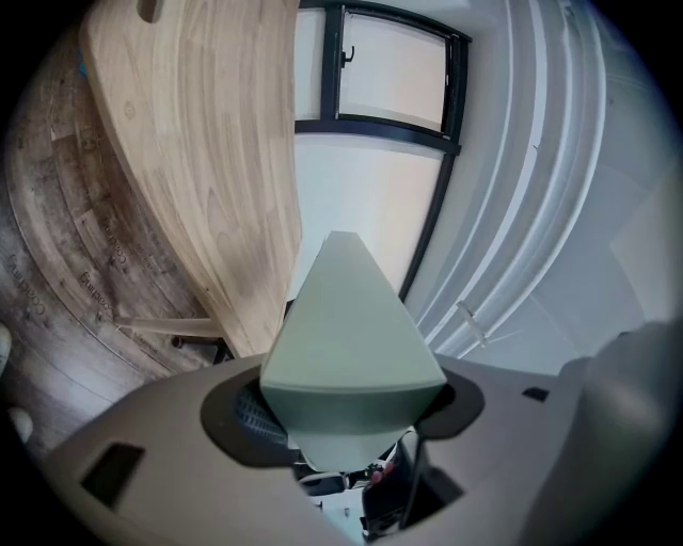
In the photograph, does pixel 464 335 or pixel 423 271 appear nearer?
pixel 464 335

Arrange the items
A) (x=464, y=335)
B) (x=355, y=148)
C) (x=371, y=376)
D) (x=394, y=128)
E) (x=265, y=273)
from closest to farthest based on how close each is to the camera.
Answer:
(x=371, y=376), (x=265, y=273), (x=394, y=128), (x=355, y=148), (x=464, y=335)

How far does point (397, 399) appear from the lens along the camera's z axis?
5.8 cm

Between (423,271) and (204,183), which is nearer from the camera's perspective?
(204,183)

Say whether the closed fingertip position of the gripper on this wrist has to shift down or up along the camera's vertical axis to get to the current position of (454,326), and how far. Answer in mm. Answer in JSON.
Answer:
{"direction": "down", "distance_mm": 416}

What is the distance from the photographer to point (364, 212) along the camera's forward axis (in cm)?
112.5

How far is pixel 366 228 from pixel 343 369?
1.218 m

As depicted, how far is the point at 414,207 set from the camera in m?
1.119

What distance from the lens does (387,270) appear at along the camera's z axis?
1500mm

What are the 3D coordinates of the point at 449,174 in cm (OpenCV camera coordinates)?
(76.2, -69.5, 91.6)

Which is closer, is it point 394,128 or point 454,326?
point 394,128

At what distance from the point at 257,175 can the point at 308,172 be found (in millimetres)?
772

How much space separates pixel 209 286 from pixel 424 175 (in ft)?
4.256

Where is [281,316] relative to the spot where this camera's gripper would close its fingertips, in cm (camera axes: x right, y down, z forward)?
(-19.4, 8.1, 35.6)

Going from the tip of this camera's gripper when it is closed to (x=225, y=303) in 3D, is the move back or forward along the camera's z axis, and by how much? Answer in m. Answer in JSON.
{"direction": "forward", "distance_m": 0.092}

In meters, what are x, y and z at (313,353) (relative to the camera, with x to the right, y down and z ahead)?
(-0.014, 0.039, 0.072)

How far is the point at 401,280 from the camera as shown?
160.7 cm

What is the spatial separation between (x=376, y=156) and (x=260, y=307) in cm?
106.6

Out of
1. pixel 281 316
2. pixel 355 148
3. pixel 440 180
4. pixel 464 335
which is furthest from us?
pixel 464 335

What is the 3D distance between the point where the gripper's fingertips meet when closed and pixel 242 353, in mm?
232

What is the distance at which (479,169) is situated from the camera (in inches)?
26.11

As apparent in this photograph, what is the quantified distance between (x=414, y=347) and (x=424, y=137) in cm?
116.4

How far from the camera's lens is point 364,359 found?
0.070m

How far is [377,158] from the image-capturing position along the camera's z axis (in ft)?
2.938

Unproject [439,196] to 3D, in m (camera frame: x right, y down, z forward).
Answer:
(0.716, -0.559, 1.026)

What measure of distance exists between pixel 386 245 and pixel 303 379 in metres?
1.349

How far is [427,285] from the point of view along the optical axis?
130.4 cm
